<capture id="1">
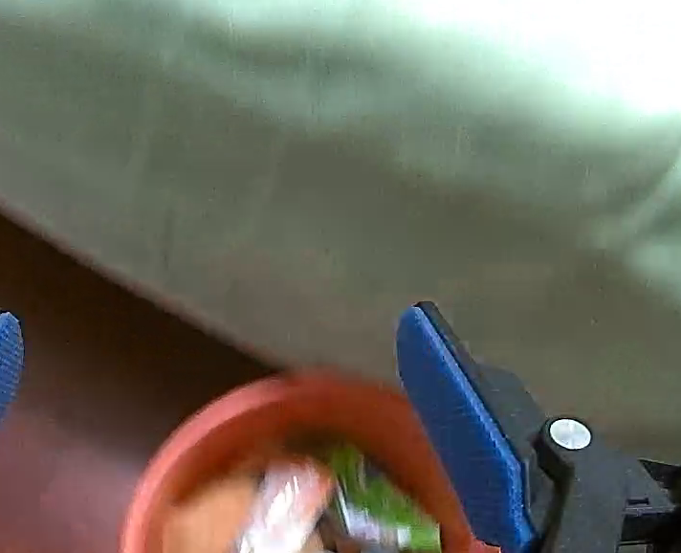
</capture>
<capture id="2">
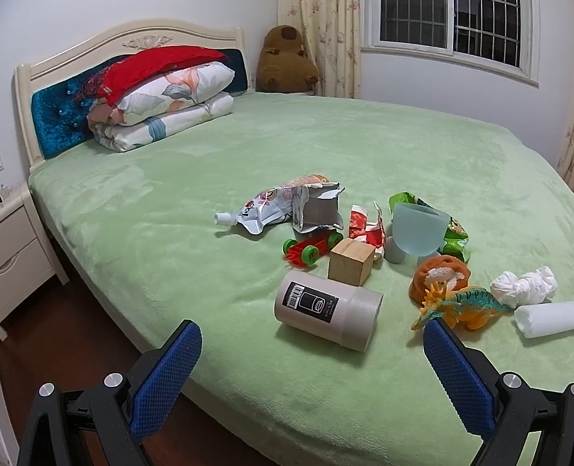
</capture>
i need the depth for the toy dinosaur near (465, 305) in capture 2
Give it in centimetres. Roughly 18.9cm.
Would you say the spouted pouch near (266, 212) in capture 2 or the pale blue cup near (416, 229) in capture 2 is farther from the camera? The spouted pouch, I'd say.
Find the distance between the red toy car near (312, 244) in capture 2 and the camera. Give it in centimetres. Maybe 32.1cm.
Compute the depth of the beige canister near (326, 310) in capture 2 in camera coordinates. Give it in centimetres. The camera is 19.9cm from the beige canister near (326, 310) in capture 2.
